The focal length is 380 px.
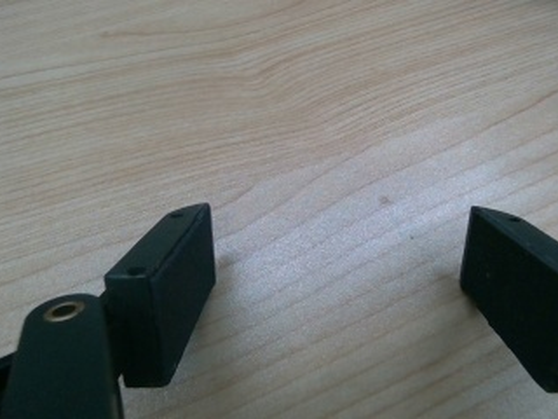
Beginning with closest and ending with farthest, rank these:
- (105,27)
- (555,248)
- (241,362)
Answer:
1. (555,248)
2. (241,362)
3. (105,27)

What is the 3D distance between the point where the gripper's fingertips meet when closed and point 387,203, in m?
0.021

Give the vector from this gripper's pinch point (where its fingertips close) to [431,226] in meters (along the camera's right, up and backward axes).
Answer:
(0.031, 0.002, -0.002)

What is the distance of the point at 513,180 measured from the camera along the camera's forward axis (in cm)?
12.0

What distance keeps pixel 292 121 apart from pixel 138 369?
95 millimetres

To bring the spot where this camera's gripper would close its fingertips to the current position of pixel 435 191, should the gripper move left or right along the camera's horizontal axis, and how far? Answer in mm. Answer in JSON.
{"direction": "right", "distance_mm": 34}

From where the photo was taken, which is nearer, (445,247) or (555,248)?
(555,248)

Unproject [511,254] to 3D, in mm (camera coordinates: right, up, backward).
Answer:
(47, -9, -73)

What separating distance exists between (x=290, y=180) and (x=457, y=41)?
0.098 meters

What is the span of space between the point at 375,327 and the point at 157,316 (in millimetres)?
60

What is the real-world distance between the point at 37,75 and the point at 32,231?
2.74 inches

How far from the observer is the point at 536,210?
4.52 inches

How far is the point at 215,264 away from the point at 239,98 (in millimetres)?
66

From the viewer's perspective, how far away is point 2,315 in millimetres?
108

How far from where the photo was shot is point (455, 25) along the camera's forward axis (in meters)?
0.158

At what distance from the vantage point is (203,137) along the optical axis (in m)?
0.135

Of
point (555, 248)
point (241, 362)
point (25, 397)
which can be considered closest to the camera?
point (25, 397)

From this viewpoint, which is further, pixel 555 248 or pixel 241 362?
pixel 241 362

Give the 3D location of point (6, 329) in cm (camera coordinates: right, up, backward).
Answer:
(-7.4, -3.2, -10.7)

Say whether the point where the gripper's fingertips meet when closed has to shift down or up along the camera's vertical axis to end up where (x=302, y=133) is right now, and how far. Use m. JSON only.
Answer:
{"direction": "up", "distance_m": 0.034}

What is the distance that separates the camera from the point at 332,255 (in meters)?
0.112

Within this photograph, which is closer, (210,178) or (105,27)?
(210,178)

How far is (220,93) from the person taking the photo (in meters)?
0.144

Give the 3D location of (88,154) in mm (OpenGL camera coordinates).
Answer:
(-65, 19, -133)

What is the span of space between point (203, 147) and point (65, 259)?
0.179 ft

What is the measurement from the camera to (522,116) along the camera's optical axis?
0.436 feet

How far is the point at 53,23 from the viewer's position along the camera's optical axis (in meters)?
0.168
